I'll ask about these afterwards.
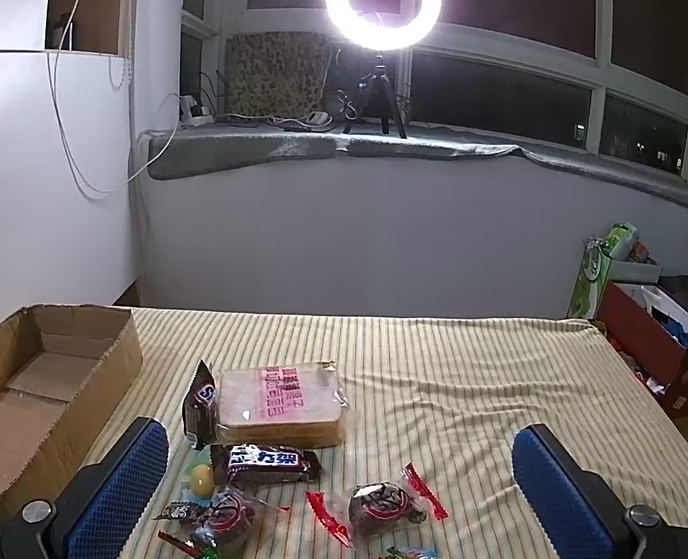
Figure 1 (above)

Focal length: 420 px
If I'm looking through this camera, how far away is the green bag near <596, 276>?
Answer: 885 millimeters
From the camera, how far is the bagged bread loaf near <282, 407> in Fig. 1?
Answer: 319 millimeters
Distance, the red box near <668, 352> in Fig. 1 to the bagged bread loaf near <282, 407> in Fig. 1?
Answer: 737 millimeters
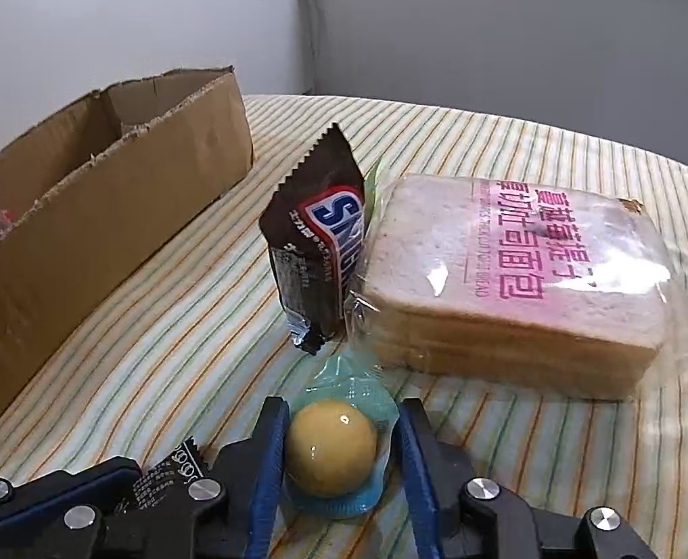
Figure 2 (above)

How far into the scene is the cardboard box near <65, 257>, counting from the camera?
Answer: 138 millimeters
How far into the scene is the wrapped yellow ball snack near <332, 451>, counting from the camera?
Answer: 97 millimeters
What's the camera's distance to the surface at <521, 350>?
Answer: 109 millimeters
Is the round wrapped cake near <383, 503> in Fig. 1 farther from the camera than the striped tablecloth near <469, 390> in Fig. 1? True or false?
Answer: False
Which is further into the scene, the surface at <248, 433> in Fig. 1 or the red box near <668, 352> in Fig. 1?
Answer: The red box near <668, 352> in Fig. 1
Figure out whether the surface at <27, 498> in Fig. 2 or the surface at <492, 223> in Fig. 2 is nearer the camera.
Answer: The surface at <27, 498> in Fig. 2
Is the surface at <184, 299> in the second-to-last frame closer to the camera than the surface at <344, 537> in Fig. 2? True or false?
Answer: False
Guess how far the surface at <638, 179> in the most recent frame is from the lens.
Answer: 207 millimeters
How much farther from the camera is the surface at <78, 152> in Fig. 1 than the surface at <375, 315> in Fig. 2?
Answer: 495 millimeters
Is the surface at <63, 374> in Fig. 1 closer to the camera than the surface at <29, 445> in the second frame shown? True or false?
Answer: False
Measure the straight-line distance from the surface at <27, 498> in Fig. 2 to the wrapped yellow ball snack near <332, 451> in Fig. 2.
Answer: 87 millimeters
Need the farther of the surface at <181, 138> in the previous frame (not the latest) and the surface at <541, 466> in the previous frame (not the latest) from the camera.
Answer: The surface at <181, 138> in the previous frame (not the latest)
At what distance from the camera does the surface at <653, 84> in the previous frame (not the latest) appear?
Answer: 1379 millimeters
